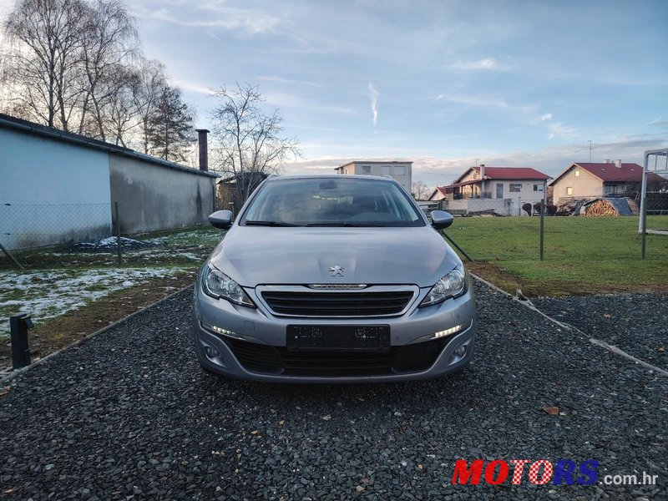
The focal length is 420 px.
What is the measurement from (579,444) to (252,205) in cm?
307

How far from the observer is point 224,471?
206cm

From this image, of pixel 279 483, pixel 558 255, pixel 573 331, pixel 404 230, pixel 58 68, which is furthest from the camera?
pixel 58 68

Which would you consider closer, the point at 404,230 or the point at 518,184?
the point at 404,230

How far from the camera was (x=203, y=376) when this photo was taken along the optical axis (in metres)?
3.18

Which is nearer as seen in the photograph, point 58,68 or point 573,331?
point 573,331

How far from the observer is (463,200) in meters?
47.6

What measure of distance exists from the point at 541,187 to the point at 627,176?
38.5 ft

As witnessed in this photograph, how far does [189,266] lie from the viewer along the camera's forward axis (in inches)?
348

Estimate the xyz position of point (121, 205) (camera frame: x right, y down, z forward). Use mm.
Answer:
(-8070, -1696, 15867)

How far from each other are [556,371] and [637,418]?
2.41ft

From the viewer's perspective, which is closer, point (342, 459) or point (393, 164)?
point (342, 459)

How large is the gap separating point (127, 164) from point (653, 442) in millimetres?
17711

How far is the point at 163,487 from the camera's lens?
6.36ft

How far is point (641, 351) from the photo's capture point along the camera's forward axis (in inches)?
143

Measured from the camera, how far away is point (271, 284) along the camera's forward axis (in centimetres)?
255

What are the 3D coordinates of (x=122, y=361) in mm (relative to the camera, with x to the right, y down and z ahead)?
(-1758, 926, 3471)

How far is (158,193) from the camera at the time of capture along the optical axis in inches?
754

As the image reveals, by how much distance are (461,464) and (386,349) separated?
692 mm

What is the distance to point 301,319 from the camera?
2441mm

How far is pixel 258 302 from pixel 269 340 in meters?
0.24

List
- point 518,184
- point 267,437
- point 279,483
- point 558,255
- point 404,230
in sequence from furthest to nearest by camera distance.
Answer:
point 518,184, point 558,255, point 404,230, point 267,437, point 279,483

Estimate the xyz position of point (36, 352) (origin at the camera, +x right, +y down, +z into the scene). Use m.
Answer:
(-2.65, 0.91, 3.73)
